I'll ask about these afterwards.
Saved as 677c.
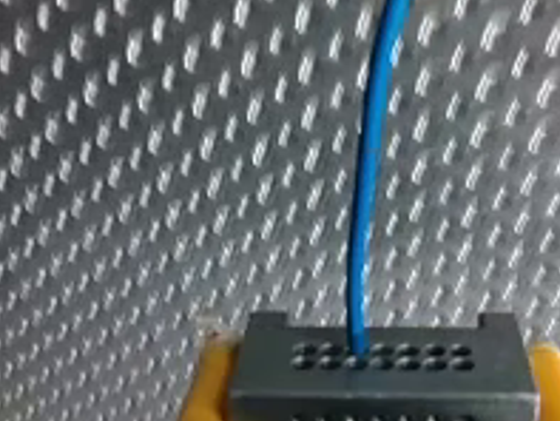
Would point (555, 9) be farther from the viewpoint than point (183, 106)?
no
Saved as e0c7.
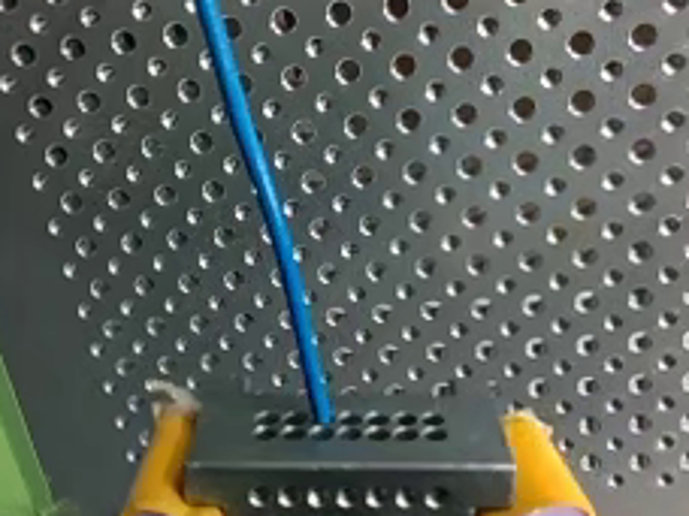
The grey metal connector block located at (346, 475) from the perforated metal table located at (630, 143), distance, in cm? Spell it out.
twenty-five centimetres
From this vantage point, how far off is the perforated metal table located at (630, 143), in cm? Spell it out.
thirty-three centimetres
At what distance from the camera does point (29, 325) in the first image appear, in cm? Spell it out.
forty-four centimetres
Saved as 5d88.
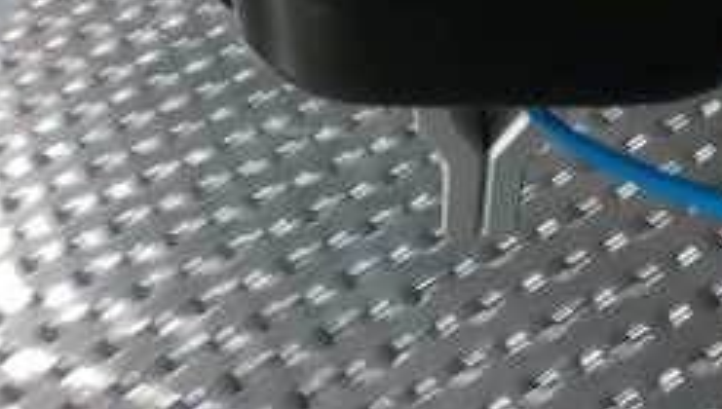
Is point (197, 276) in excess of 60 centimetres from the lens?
no
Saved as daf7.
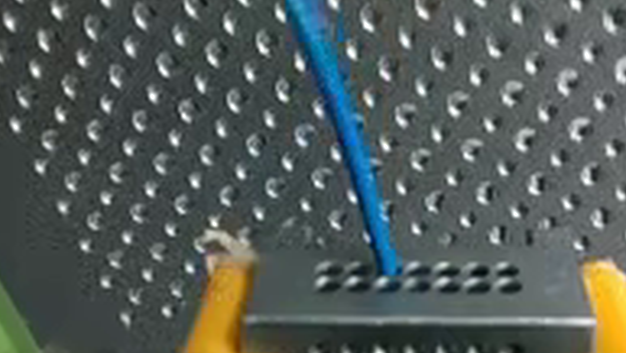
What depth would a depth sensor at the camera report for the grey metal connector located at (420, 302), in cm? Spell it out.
eleven centimetres
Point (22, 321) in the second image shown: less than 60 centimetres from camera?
yes
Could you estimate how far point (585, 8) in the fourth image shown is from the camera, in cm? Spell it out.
thirty-two centimetres
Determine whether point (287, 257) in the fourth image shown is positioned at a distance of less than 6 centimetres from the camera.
no
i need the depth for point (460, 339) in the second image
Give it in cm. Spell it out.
thirty-seven centimetres
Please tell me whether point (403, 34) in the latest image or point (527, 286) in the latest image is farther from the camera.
point (403, 34) in the latest image
